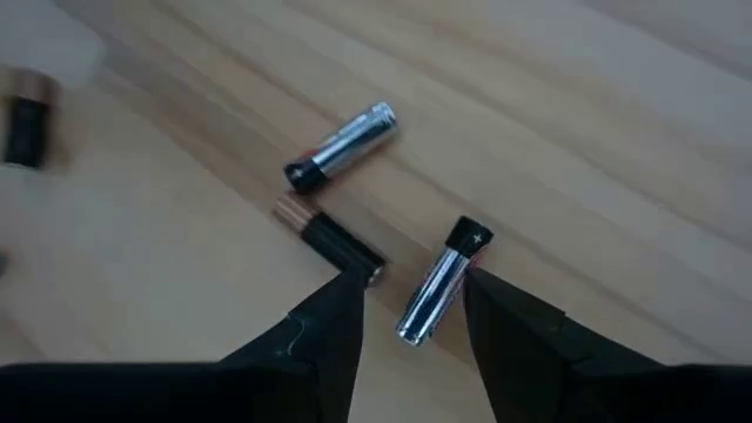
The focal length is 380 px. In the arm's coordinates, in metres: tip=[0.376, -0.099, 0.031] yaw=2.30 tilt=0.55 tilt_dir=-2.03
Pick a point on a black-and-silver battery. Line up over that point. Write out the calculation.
Black-and-silver battery: pixel (471, 235)
Where the gripper would land: (427, 276)
Offset right in the image ≈ 0.015 m
Offset up in the image ≈ 0.014 m
Image right, in the arm's axes = (cos(yaw), sin(yaw)) = (cos(2.30), sin(2.30)) = (-0.666, 0.746)
Image up, in the arm's axes = (-sin(yaw), cos(yaw)) = (-0.746, -0.666)
Move = offset right × image right + offset up × image up = 0.015 × (-0.666, 0.746) + 0.014 × (-0.746, -0.666) = (-0.020, 0.002) m
Goal = tip + move = (0.376, -0.099) + (-0.020, 0.002) = (0.356, -0.097) m
Length of the move = √((-0.020)² + 0.002²) = 0.02010 m
Lined up before moving (within 0.02 m)? 0.02010 ≥ 0.02, so no
